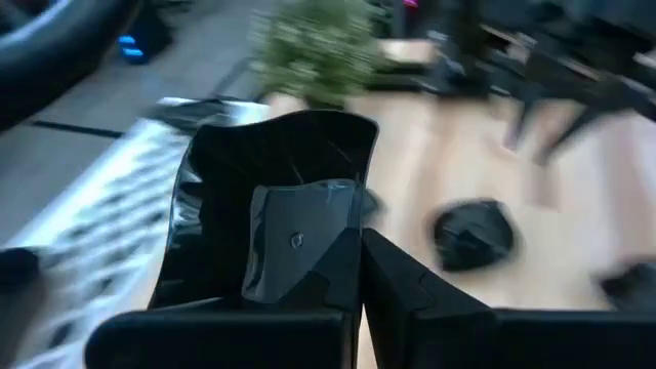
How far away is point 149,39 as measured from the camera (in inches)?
122.52

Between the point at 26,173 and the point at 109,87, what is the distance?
3.553 feet

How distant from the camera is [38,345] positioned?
242mm

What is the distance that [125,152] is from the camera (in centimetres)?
37.2

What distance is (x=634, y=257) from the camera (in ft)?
1.092

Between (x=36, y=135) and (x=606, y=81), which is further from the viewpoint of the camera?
(x=36, y=135)

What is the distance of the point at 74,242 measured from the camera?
0.971 ft

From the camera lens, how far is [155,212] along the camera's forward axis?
303 millimetres

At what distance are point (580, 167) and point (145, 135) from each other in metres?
0.534

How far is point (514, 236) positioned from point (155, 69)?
3448 millimetres

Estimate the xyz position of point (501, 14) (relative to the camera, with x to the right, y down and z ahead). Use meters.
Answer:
(0.140, -0.141, 0.268)

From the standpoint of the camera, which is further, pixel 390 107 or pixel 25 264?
pixel 390 107

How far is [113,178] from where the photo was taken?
34.8 centimetres

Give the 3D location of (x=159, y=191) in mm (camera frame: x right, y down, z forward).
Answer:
(-167, 3, 324)

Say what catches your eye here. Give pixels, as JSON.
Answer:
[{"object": "glossy black squarish dish", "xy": [269, 154]}]

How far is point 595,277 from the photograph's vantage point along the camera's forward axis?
0.328 metres

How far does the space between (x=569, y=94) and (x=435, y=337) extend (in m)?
0.296

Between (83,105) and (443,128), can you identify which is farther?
(83,105)
